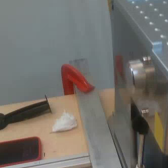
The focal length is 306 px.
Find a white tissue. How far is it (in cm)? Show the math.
Location: (65, 122)
Edges: (54, 123), (75, 119)
Span in pixels = √((75 - 54)² + (123 - 119)²) = 21 px
True span ≈ 5.1 cm
Distance from the camera = focal length · true span / span in pixels = 306 · 5.1 / 21 = 74.3 cm
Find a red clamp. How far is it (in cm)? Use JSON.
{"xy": [75, 79], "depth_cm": 77.1}
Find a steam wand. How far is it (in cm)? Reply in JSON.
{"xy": [140, 147], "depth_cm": 46.0}
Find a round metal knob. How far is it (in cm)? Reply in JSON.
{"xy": [140, 74], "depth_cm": 34.1}
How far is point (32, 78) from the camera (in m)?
1.180
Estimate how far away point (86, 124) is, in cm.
65.2
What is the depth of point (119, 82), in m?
0.500
